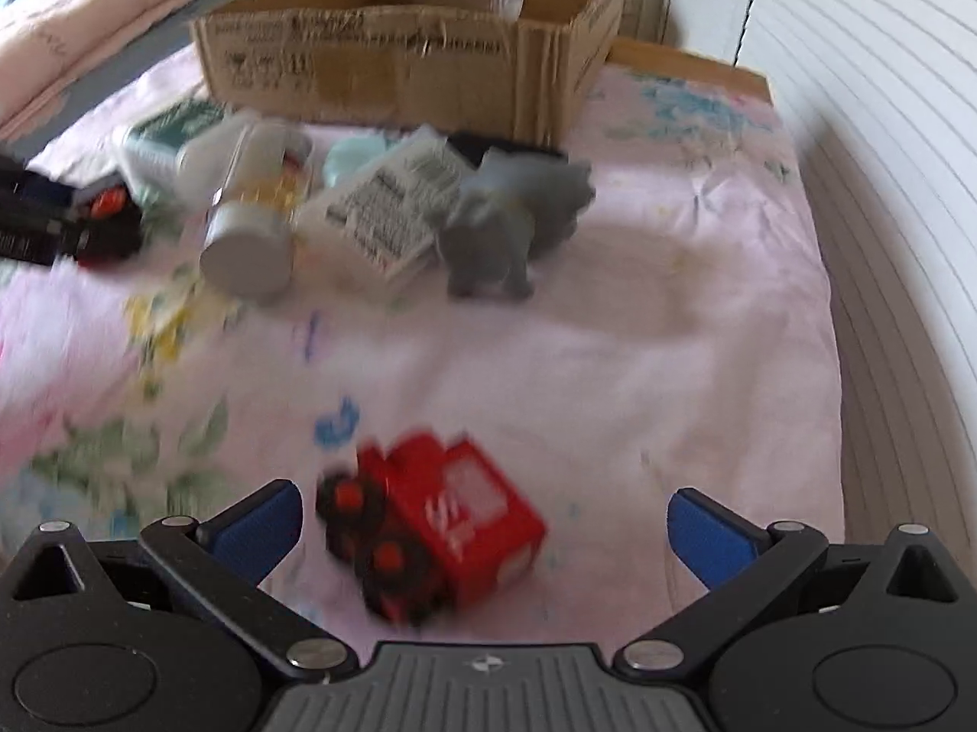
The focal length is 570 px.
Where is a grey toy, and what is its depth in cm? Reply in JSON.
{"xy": [512, 211], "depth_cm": 20.5}
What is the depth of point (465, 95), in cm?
29.1
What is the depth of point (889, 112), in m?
0.353
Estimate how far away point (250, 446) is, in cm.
18.5
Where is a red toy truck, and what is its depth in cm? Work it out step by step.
Position in the image: (431, 528)
Opposite edges: (354, 569), (499, 471)
Span in the image = √((499 - 354)² + (569 - 471)²) = 175 px
True span ≈ 4.2 cm
Depth = focal length · true span / span in the image = 570 · 4.2 / 175 = 13.7 cm
